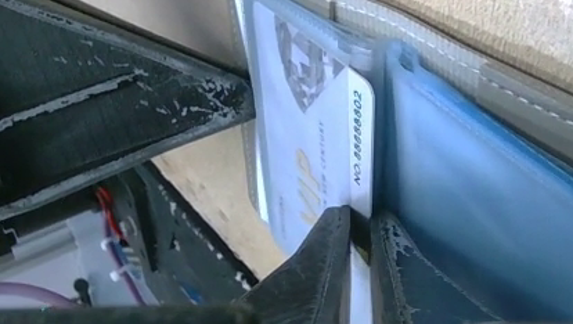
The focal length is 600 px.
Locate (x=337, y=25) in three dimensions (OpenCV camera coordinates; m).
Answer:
(0.012, -0.032, 0.138)

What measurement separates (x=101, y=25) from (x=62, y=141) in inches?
1.39

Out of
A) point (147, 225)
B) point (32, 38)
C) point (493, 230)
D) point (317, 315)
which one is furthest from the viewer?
point (147, 225)

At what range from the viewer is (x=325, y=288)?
92 mm

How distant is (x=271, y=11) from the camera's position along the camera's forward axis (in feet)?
0.509

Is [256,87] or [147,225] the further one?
[147,225]

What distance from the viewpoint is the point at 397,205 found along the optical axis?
135 millimetres

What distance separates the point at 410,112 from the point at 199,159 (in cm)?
17.1

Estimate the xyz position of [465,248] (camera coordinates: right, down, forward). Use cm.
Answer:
(3.5, 1.7, 11.6)

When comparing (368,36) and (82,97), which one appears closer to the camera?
(368,36)

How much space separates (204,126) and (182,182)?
136 millimetres

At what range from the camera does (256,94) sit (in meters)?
0.182

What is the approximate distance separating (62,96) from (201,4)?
59 millimetres

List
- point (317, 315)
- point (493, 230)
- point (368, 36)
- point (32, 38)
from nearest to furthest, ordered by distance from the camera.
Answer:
point (317, 315) → point (493, 230) → point (368, 36) → point (32, 38)

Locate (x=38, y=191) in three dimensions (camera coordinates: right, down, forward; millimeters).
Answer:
(-67, 8, 176)

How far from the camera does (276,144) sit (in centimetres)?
18.0

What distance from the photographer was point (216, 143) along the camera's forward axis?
25.1 cm

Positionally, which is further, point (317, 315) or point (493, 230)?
point (493, 230)

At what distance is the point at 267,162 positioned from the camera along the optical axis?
19.1 centimetres

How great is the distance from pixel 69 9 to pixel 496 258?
134mm

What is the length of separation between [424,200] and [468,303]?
0.044 meters

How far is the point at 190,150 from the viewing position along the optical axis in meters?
0.285

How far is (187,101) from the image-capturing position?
0.601 ft
